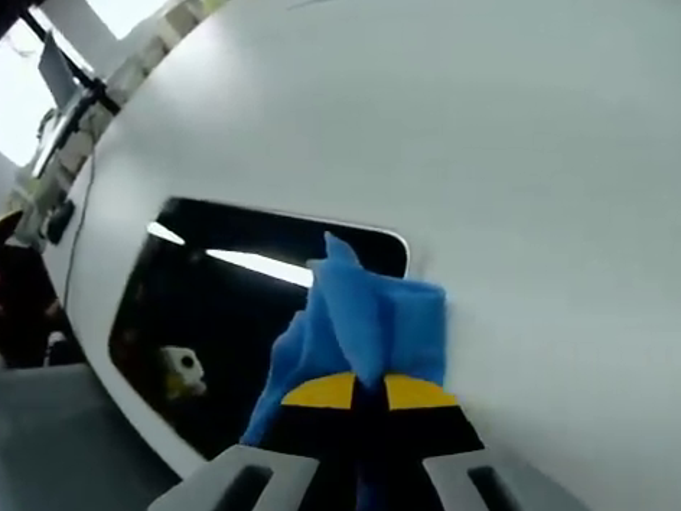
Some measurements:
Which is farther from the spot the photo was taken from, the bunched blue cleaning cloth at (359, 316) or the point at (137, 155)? point at (137, 155)
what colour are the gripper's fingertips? yellow and black
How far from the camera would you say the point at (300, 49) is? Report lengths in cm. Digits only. 28.3
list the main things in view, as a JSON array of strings ["gripper fingers", "cloth", "glossy dark panel", "table", "cable"]
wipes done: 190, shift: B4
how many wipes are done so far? 190 wipes are done so far.
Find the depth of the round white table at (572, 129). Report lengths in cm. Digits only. 13.7
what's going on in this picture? A gripper is holding a blue cloth over a glossy black panel lying on a white table.
